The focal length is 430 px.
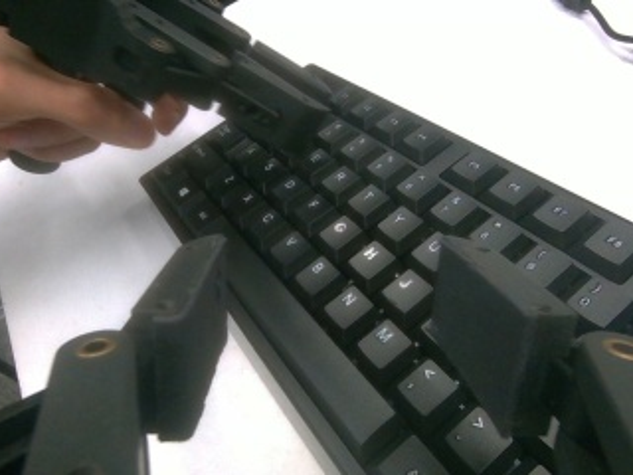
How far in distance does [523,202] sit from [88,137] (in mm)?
190

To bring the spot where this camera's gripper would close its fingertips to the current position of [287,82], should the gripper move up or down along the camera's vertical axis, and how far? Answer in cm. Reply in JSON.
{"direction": "up", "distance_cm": 7.3}

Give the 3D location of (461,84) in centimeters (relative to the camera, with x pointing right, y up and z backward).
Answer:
(8.4, 8.9, -25.3)

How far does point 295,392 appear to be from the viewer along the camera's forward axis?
0.474 feet

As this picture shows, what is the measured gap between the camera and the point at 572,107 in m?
0.221

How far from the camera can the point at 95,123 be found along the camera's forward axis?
0.561 ft

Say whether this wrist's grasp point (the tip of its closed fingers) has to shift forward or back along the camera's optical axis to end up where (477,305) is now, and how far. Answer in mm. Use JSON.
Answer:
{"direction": "back", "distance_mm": 30}

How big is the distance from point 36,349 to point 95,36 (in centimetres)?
14.9

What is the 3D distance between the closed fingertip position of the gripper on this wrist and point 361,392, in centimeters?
4.9

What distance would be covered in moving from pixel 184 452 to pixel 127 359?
4.40 inches

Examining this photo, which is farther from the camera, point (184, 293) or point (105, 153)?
point (105, 153)

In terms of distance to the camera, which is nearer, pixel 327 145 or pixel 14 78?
pixel 14 78

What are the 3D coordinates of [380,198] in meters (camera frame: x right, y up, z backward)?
(0.026, 0.016, -0.181)

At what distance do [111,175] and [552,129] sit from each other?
25.4cm

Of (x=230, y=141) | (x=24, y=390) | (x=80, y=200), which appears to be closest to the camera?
(x=24, y=390)

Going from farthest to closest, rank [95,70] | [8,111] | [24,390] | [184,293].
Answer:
[24,390] > [8,111] > [95,70] > [184,293]

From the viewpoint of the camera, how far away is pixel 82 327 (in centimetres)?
20.0

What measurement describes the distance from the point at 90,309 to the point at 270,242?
10.0 centimetres

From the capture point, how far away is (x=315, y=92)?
0.612 ft

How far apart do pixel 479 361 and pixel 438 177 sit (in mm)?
117

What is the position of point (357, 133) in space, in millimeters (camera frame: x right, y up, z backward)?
(20, 51, -213)

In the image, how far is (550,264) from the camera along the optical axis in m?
0.146

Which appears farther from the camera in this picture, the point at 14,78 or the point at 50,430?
the point at 14,78

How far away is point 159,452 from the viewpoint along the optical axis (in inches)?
6.12

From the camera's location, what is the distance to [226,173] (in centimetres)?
21.7

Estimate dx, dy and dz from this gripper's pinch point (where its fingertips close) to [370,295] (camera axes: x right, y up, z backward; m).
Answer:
(0.017, -0.015, -0.047)

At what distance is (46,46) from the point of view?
0.138 m
